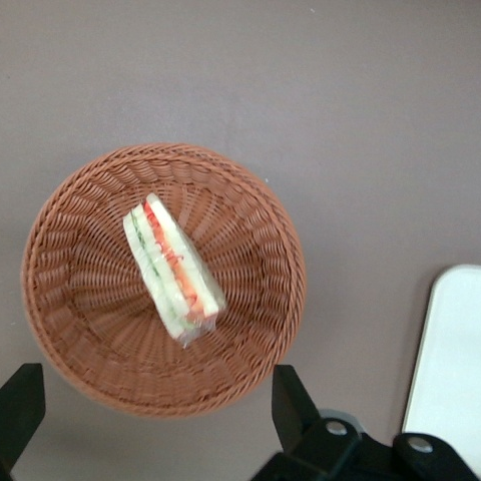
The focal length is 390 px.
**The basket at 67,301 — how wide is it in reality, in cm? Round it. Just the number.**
29

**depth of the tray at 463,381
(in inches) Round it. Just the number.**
19

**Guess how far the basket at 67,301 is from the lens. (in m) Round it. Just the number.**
0.44

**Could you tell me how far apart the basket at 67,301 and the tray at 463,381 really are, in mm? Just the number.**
485

